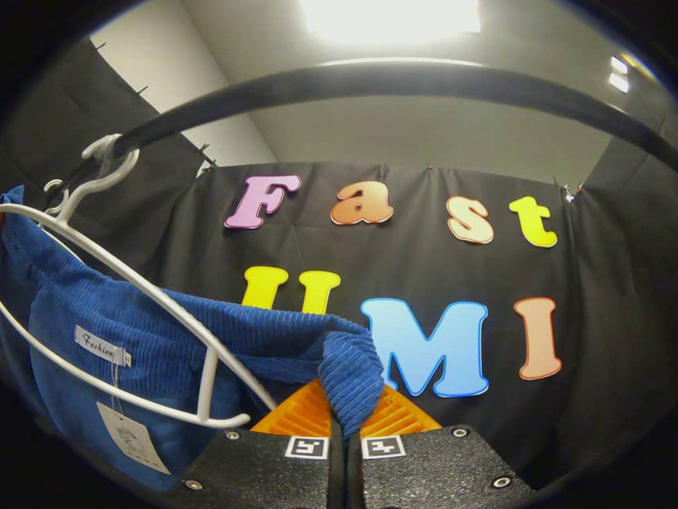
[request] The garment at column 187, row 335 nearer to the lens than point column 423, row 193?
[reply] yes
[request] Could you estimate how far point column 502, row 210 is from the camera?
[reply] about 83.0 cm
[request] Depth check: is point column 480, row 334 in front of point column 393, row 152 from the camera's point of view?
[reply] yes
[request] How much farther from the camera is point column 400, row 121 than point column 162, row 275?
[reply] about 102.0 cm
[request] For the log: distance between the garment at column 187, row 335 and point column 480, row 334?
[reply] about 69.4 cm
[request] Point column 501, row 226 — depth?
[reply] about 78.9 cm
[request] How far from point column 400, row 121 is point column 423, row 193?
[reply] about 139.5 cm
